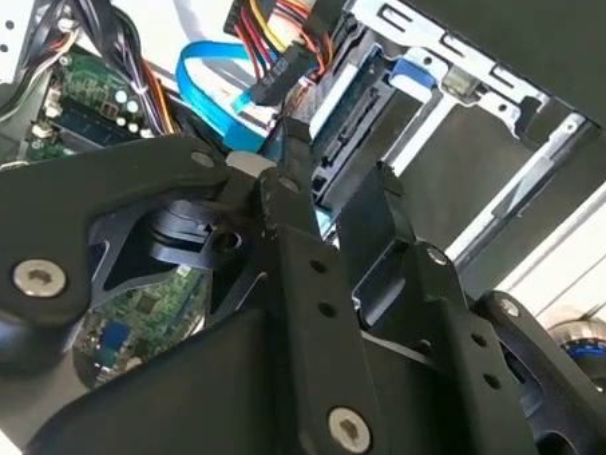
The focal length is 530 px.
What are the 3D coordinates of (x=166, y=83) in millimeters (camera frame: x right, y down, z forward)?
(-96, -101, 366)

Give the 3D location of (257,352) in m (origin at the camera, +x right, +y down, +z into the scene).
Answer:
(-0.007, 0.019, 0.081)

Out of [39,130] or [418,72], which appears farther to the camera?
[39,130]

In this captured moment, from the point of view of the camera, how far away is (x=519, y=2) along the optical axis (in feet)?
0.552

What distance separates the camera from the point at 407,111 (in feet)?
0.702

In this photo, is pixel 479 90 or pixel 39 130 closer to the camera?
pixel 479 90

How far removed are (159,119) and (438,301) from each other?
0.244 meters

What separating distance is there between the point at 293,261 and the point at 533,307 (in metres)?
0.436

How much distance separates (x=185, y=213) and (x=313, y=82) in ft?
0.592

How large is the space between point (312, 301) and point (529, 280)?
1.370 ft

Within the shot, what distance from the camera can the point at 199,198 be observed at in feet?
0.364

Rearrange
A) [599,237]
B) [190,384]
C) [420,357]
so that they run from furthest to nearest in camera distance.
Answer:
[599,237] > [420,357] > [190,384]

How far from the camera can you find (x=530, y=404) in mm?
110

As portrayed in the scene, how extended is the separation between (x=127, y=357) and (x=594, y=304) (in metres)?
0.416

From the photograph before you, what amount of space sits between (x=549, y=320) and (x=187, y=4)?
40.0 cm

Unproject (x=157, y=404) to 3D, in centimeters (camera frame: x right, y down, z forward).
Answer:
(-1.8, 2.2, 6.6)

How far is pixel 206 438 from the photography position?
0.216 feet

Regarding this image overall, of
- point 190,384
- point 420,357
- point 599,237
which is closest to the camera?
point 190,384

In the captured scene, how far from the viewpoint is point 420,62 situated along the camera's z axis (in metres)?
0.197

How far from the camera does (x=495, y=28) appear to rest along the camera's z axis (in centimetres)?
17.3

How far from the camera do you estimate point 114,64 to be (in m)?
0.285

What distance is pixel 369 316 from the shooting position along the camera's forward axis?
0.424 feet

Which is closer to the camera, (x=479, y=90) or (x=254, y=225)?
(x=254, y=225)
